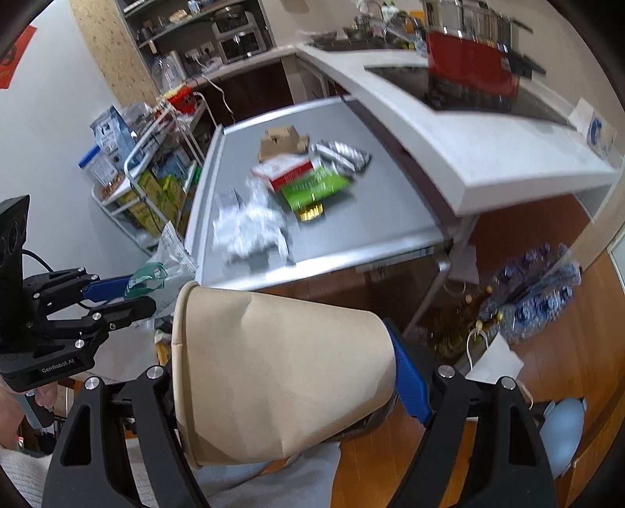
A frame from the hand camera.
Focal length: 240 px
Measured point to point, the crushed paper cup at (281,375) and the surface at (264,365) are 0.3 inches apart.
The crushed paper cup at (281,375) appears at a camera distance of 3.0 inches.
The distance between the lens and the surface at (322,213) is 13.7 inches.
